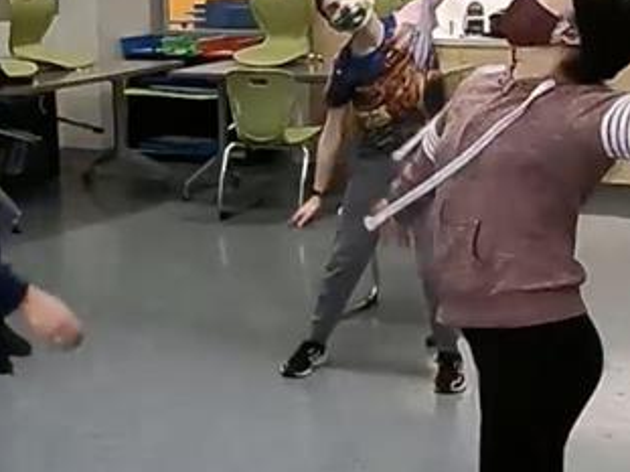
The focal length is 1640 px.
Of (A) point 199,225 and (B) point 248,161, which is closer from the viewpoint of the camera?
(A) point 199,225

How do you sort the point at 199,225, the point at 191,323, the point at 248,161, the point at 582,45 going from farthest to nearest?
the point at 248,161 > the point at 199,225 > the point at 191,323 > the point at 582,45

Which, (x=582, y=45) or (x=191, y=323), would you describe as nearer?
(x=582, y=45)

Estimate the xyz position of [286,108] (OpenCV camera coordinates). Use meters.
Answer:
(-0.14, -0.61, 7.95)

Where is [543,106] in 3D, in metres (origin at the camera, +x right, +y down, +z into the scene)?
(0.36, -0.20, 2.62)

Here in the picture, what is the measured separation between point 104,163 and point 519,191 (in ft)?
23.2

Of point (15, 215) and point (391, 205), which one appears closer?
point (391, 205)

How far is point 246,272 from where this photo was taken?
22.5 ft

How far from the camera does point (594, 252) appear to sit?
7206mm

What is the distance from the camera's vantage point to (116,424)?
15.8 feet

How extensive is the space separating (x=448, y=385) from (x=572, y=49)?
2577 millimetres

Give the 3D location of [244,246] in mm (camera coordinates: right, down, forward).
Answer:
(-319, 45, 7366)

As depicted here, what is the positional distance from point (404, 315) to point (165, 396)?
4.33ft

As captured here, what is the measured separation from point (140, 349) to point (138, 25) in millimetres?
4776

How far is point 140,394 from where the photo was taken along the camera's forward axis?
5.15 m

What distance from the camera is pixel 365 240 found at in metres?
5.17

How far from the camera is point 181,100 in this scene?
30.2 feet

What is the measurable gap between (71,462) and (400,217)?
1.94 meters

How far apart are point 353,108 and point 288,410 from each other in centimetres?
93

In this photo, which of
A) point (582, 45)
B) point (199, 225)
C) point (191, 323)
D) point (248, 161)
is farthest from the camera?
point (248, 161)

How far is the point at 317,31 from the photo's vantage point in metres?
9.10

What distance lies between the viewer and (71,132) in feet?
33.0

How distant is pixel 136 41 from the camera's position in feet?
31.5
